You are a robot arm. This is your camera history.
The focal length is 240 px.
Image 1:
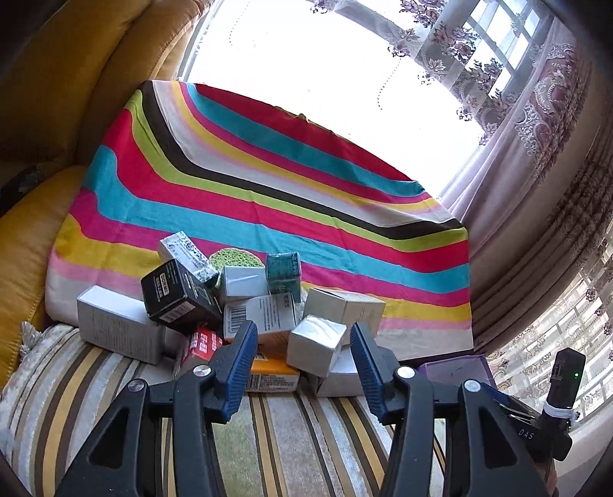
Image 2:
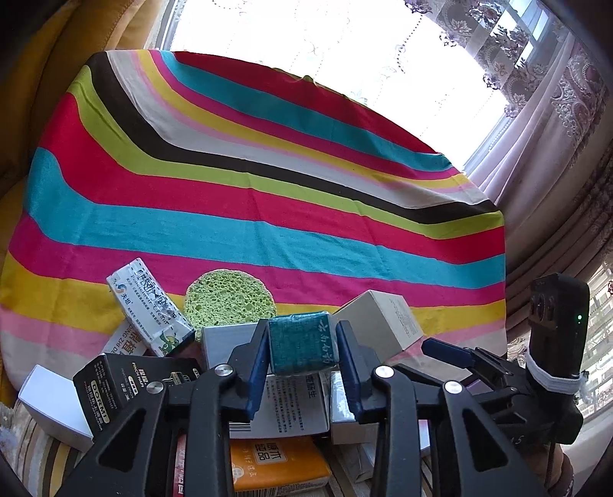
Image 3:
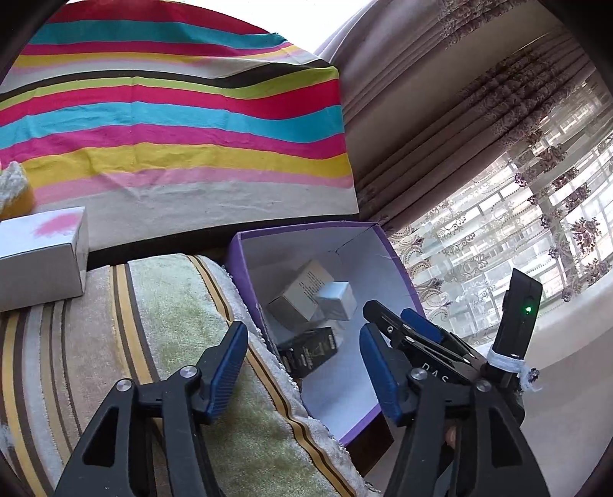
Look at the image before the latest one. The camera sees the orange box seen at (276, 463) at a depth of eleven centimetres.
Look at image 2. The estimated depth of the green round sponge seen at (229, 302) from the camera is nineteen centimetres.
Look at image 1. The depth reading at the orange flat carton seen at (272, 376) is nineteen centimetres.
